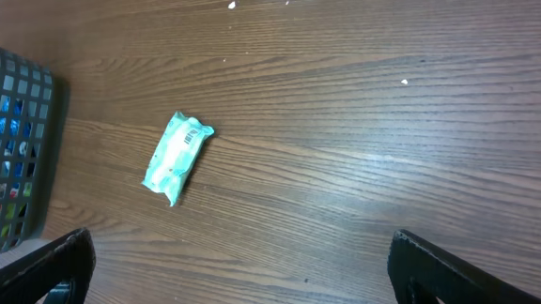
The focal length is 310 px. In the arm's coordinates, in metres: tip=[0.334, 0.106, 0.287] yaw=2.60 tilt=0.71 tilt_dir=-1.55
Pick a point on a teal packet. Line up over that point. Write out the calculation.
Teal packet: pixel (184, 136)
Where the gripper would land: (344, 198)
Gap right in the picture ≈ -0.215 m
Gap up in the picture ≈ 0.083 m
Picture right, in the arm's axes = (cos(yaw), sin(yaw)) = (cos(2.60), sin(2.60)) = (-0.857, 0.516)
Picture up, in the arm's axes = (-sin(yaw), cos(yaw)) = (-0.516, -0.857)
Move = gap right × picture right + gap up × picture up = -0.215 × (-0.857, 0.516) + 0.083 × (-0.516, -0.857) = (0.141, -0.182) m
Target = tip + move = (0.334, 0.106) + (0.141, -0.182) = (0.475, -0.076) m
Distance to move = √(0.141² + (-0.182)²) = 0.230 m
Lined up to begin with (within 0.02 m)? 0.230 ≥ 0.02, so no
